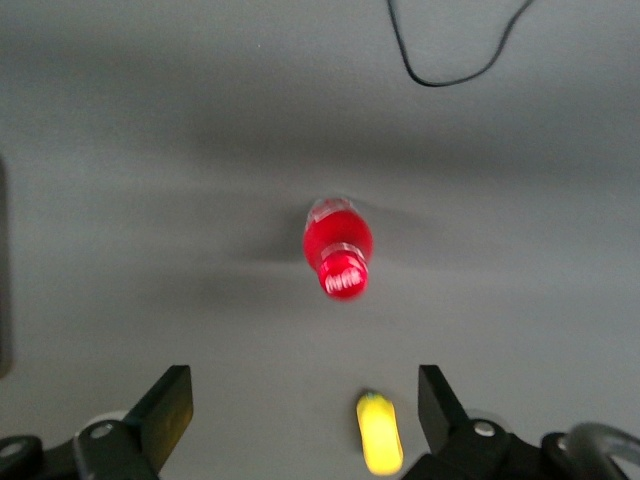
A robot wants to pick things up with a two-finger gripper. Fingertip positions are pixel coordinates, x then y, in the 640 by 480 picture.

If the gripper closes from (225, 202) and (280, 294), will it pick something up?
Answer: No

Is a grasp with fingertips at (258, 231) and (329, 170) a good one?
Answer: No

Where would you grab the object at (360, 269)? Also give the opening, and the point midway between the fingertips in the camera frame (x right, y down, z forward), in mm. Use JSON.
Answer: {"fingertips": [[299, 263], [378, 245]], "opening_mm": 50, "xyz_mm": [9, 9, 237]}

